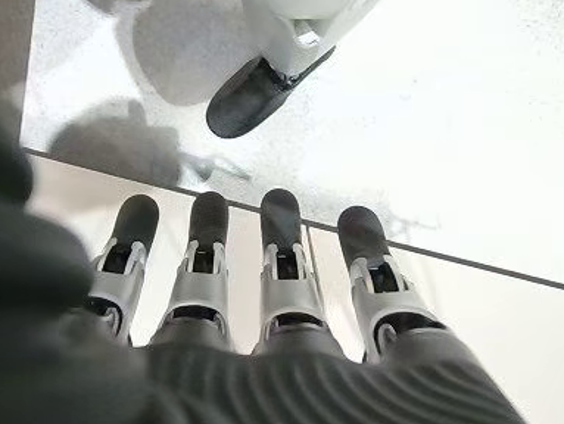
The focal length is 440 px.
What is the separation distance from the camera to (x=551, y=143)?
60.1cm

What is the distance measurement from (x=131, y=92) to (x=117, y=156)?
0.089 meters

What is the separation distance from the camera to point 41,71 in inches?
21.43

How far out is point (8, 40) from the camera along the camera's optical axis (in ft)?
1.743

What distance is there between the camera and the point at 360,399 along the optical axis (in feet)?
0.224

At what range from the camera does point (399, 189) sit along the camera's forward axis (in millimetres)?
614

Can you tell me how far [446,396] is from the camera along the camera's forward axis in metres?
0.072

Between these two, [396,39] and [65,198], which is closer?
[65,198]

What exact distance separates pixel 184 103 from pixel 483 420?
54.2 cm

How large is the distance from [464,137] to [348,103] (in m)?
0.151

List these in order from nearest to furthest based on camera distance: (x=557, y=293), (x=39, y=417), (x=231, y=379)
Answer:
(x=39, y=417)
(x=231, y=379)
(x=557, y=293)

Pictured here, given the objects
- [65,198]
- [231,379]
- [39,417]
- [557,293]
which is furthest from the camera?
[557,293]

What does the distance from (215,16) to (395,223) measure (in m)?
0.358

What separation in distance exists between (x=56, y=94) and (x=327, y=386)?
60.3 centimetres

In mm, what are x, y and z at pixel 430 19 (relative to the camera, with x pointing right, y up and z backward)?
(173, 229, -555)

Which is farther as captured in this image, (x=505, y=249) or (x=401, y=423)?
(x=505, y=249)

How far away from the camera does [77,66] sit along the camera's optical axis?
1.786ft

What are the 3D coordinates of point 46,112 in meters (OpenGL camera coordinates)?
(-0.320, 0.137, -0.555)

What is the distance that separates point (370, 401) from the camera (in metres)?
0.068

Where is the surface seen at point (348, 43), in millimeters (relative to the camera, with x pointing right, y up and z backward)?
(79, 209, -560)

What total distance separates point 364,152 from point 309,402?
55.5cm

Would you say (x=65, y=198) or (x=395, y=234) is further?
(x=395, y=234)

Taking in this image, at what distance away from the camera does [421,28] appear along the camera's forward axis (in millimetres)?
558
